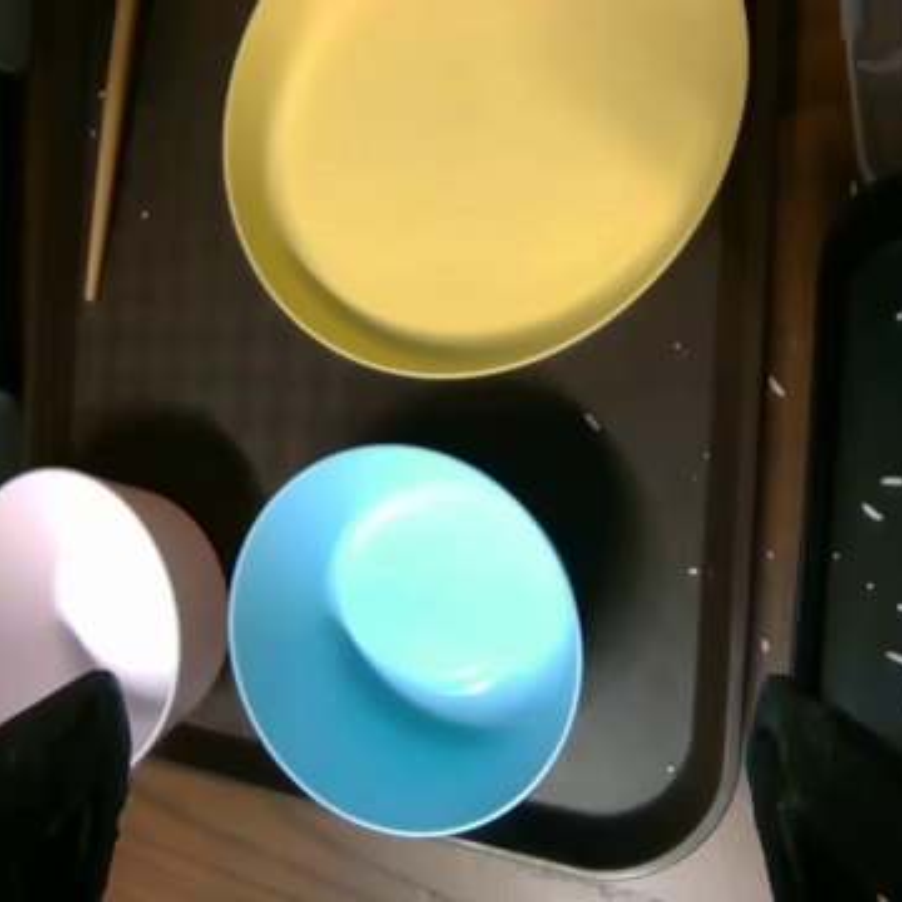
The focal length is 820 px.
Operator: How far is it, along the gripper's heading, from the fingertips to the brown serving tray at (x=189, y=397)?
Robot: About 9.7 inches along the axis.
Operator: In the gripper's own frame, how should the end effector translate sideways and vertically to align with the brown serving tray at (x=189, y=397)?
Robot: It's 4.0 inches to the left and 2.0 inches down.
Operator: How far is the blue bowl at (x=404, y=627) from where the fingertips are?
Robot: The fingertips are 8.1 inches from the blue bowl.
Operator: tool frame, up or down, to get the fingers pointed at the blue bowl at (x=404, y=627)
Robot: In the gripper frame, the vertical direction toward the blue bowl at (x=404, y=627) is down.
